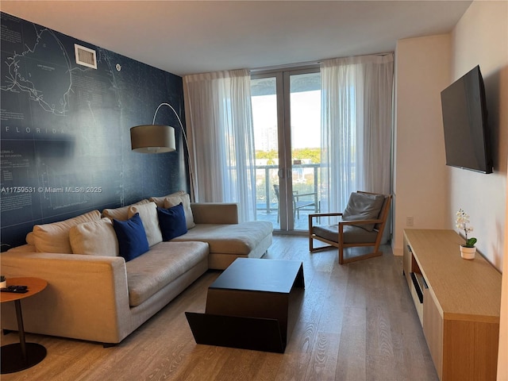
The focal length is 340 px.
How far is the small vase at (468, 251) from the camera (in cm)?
248.6
